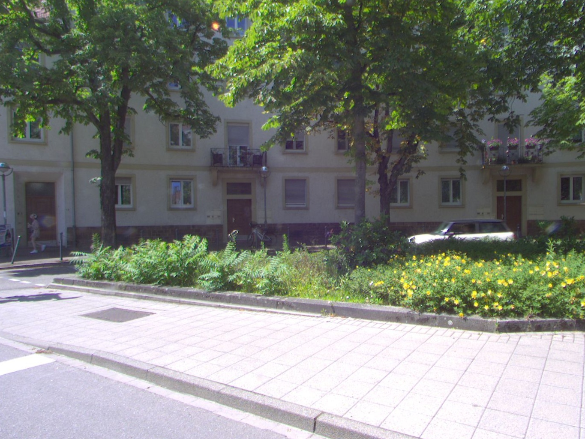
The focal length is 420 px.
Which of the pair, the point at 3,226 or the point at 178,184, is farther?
the point at 178,184

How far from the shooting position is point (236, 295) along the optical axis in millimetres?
7098

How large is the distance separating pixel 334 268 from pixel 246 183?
16768 mm

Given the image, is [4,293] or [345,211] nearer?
[4,293]

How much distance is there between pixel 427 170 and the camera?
2379 cm

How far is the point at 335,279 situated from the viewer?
796cm

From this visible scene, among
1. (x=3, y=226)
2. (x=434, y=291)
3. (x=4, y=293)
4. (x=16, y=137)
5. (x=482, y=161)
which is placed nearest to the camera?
(x=434, y=291)

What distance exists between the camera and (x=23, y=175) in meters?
20.8

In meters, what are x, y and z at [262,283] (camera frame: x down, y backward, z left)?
(1.13, -7.80, 0.54)

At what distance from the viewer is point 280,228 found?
23.9 metres

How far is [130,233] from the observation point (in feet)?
72.9

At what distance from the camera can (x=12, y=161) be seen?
20.3 metres

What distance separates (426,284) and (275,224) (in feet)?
61.3

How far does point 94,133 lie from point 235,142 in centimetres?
697

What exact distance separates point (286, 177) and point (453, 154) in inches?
380

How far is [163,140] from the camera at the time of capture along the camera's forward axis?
22758 mm

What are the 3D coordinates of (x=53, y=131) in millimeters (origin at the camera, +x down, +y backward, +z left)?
(-4036, -21060, 11373)

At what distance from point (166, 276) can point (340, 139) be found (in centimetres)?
1746

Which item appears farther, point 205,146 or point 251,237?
point 205,146

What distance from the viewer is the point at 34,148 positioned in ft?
68.0

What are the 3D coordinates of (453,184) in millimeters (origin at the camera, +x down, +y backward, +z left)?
(-2009, -24182, -9498)

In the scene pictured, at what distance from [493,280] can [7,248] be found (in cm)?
1939

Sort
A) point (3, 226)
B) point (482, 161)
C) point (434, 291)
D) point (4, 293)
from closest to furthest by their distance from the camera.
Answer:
point (434, 291) → point (4, 293) → point (3, 226) → point (482, 161)
